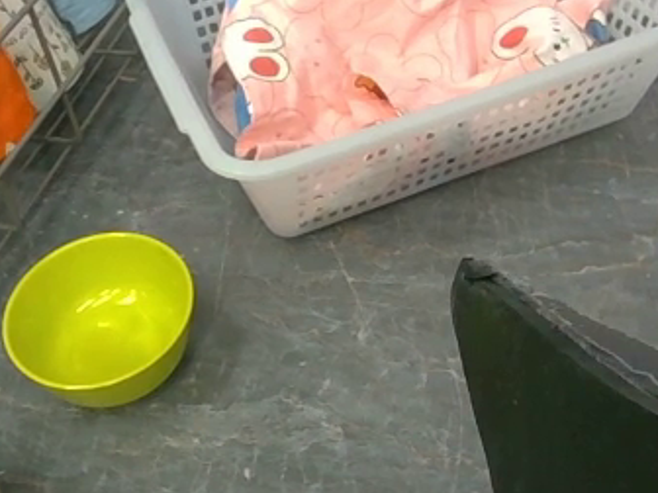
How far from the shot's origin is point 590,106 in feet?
1.902

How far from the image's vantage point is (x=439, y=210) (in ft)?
1.912

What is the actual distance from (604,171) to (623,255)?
0.074 m

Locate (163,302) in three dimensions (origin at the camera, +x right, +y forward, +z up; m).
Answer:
(-0.104, 0.523, -0.034)

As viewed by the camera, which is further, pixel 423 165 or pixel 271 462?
pixel 423 165

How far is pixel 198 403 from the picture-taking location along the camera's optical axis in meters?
0.497

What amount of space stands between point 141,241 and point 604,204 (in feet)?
0.984

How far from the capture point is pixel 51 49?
1.938 feet

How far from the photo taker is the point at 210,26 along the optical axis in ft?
2.182

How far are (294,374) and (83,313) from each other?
0.140 metres

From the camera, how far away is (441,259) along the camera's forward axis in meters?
0.555

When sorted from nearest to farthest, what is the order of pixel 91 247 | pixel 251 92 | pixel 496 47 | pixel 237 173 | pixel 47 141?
1. pixel 237 173
2. pixel 91 247
3. pixel 251 92
4. pixel 496 47
5. pixel 47 141

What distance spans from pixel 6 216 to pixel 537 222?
37.5 centimetres

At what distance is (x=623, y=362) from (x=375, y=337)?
0.420 m

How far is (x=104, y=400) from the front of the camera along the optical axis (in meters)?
0.466

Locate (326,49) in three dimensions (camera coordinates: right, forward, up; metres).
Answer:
(-0.003, 0.603, 0.141)

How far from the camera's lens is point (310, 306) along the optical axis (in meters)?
0.537

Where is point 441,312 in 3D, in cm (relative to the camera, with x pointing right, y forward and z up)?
(6.6, 52.8, -3.9)

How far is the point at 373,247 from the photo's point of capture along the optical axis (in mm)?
566

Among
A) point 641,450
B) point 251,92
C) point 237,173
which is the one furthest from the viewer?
point 251,92

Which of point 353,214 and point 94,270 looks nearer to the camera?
point 94,270
